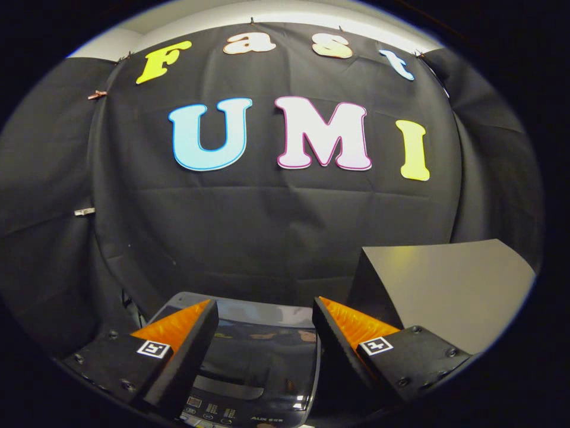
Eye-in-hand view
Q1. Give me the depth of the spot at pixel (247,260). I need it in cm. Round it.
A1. The spot at pixel (247,260) sits about 70 centimetres away.

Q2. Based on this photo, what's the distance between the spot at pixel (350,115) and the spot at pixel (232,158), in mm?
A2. About 475 millimetres, straight-line.

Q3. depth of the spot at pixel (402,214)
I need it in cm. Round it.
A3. Maybe 69 centimetres.

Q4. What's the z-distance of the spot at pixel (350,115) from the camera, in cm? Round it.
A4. 61 centimetres from the camera.

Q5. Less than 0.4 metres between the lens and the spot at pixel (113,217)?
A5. Nope.

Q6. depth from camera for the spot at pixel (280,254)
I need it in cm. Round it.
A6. The depth is 71 centimetres.

